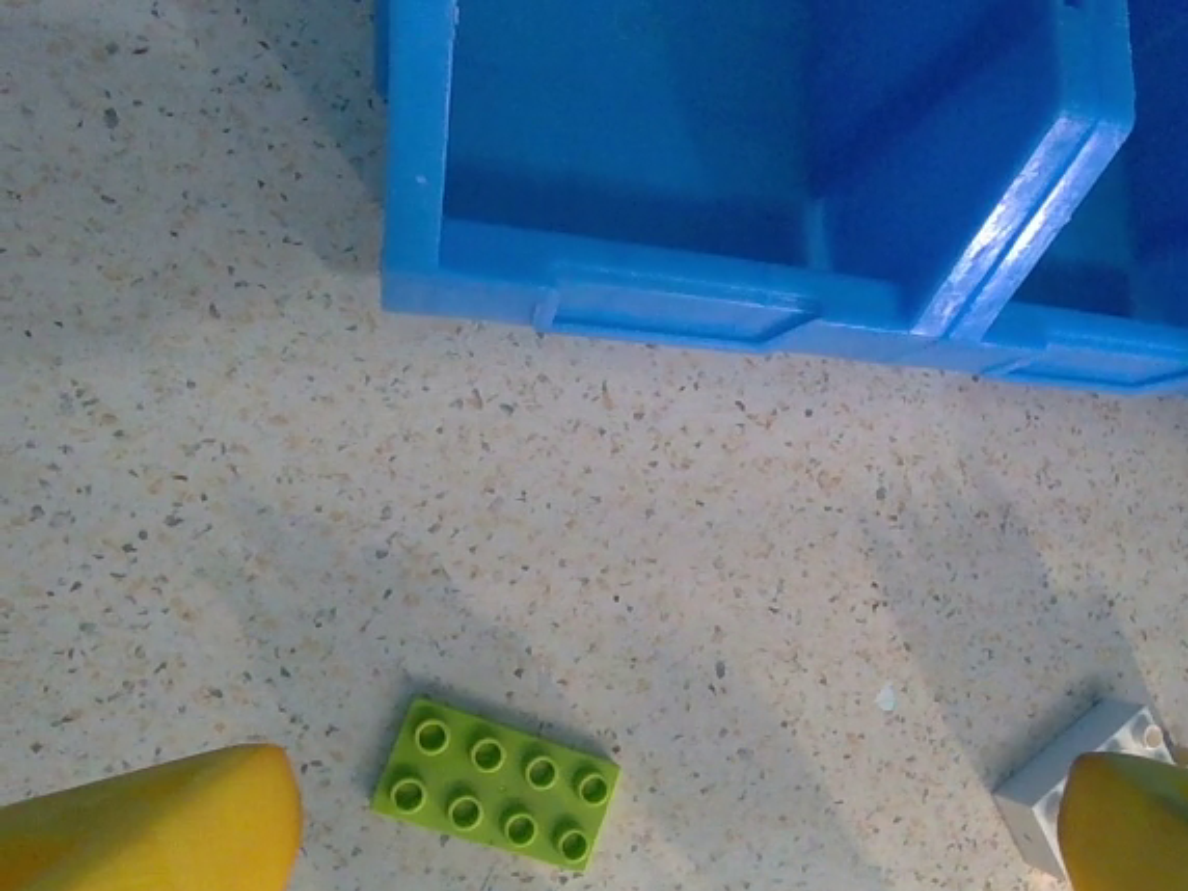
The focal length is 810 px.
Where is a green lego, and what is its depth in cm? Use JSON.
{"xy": [468, 777], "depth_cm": 22.1}
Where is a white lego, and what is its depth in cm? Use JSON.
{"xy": [1124, 727], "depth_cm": 28.9}
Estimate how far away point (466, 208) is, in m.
0.243
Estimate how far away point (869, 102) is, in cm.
25.1
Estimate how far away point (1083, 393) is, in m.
0.322
